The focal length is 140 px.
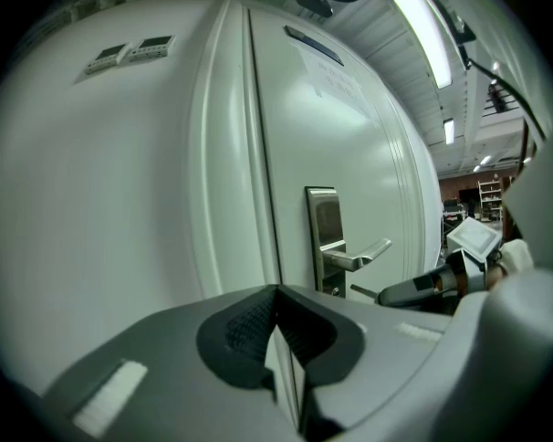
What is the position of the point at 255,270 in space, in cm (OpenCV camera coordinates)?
(-2.6, 6.4, 17.0)

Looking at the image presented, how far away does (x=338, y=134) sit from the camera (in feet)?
0.876

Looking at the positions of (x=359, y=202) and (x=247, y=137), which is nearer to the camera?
(x=247, y=137)

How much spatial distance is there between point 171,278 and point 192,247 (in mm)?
49

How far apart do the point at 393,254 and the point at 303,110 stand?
50.0 centimetres

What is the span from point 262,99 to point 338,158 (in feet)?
0.609

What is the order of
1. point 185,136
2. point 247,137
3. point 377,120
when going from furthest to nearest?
point 377,120 > point 247,137 > point 185,136

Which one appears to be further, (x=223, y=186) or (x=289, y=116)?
(x=289, y=116)

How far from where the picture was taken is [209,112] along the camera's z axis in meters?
0.139

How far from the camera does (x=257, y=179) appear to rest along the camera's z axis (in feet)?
0.599

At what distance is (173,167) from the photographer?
0.132 meters

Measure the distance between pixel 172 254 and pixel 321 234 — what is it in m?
0.206

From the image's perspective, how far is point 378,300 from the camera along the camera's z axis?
14.7 cm

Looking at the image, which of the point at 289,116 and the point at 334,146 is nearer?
the point at 289,116

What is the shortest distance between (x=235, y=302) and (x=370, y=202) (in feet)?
1.203

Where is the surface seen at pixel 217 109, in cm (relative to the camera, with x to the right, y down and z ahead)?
(-7.9, -14.9, 14.6)

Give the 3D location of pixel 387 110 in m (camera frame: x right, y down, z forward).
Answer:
(0.621, -0.625, 0.517)

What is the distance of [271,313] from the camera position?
3.70 inches

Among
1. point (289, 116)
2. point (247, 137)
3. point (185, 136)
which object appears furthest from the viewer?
point (289, 116)

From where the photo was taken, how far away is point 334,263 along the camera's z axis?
0.682 ft

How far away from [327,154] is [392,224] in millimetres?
343

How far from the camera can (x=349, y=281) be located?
263mm

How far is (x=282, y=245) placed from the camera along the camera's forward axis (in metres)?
0.195
